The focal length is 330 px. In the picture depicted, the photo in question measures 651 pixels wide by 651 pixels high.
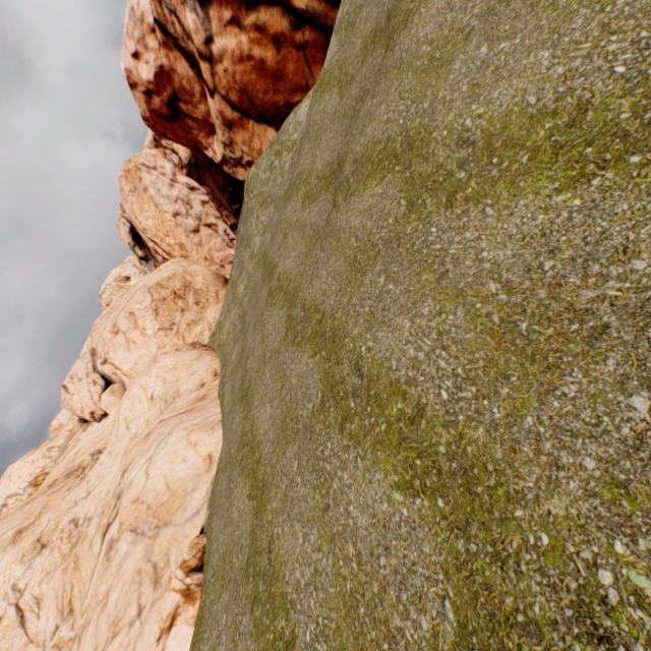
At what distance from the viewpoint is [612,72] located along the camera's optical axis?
273 cm

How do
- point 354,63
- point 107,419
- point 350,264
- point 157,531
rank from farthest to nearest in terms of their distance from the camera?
point 107,419 → point 157,531 → point 354,63 → point 350,264

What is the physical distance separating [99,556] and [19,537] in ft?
53.9

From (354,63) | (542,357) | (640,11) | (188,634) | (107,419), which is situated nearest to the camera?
(542,357)

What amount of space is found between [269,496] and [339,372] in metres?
2.59

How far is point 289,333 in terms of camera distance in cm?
748

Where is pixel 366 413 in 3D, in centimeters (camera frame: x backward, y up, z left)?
(-395, -107, -50)

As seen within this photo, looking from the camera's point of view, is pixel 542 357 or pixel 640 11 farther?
pixel 640 11

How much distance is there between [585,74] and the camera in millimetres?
2920

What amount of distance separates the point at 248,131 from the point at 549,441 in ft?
78.2

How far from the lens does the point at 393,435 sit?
347cm

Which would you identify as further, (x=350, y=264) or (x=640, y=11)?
(x=350, y=264)

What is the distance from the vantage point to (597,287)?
2328 millimetres

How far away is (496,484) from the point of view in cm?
250

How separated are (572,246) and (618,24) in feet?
6.76

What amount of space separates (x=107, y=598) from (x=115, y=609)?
762 millimetres

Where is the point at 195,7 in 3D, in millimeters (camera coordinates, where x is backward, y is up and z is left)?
(-16672, 16281, 6643)

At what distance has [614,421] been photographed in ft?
6.57

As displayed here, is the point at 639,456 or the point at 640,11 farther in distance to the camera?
the point at 640,11

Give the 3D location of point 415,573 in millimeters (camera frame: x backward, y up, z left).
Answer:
(-2816, -2143, -779)

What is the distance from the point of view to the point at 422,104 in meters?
4.91

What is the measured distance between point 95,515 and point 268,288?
12710 mm

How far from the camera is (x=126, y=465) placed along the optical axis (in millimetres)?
13445
